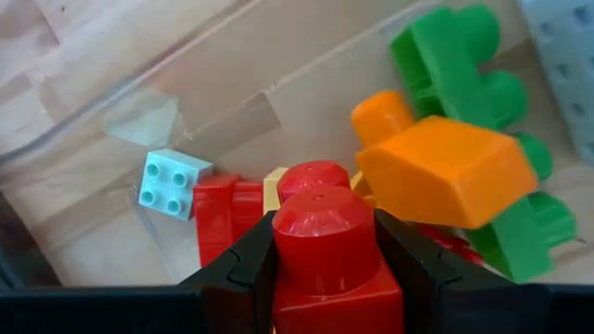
<question>What's the camera depth reading for the red brick located at (319,242)? Tell me briefly.</question>
<answer>69 millimetres from the camera.</answer>
<question>What's the camera depth reading for the spot at (433,210)? Tell me briefly.</question>
<answer>109 millimetres from the camera.</answer>
<question>What's the camera depth reading for the spot at (456,87)? Tell me briefly.</question>
<answer>127 millimetres from the camera.</answer>
<question>What's the camera depth reading for the spot at (296,204)? Tell me briefly.</question>
<answer>80 millimetres from the camera.</answer>
<question>What's the camera depth reading for the spot at (572,152)? Tell me briefly.</question>
<answer>156 millimetres from the camera.</answer>
<question>What's the camera depth reading for the spot at (419,153)? Tell me briefly.</question>
<answer>115 millimetres from the camera.</answer>
<question>how far between the red brick located at (319,242) and the spot at (231,105)
Tell me briefly.</question>
<answer>Around 130 millimetres.</answer>
